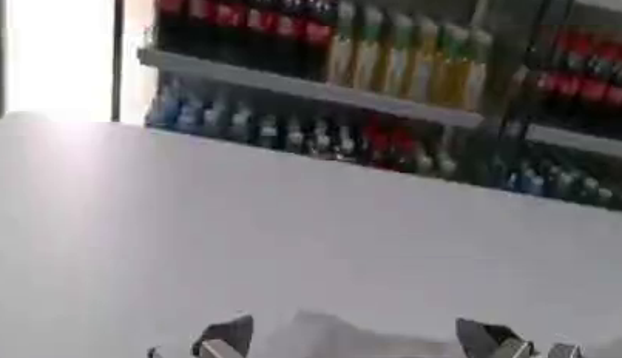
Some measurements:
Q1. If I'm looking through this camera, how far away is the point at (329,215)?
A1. The point at (329,215) sits about 1.5 feet away.

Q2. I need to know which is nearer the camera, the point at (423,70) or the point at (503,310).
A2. The point at (503,310) is the nearer one.

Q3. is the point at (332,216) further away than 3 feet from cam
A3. No.

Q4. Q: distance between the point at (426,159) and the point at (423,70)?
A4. They're about 0.8 feet apart.

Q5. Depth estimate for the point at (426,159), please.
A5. Looks like 4.6 feet.

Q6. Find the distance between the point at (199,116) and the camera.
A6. 4.5 feet.

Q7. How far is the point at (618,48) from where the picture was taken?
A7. Roughly 4.7 feet.

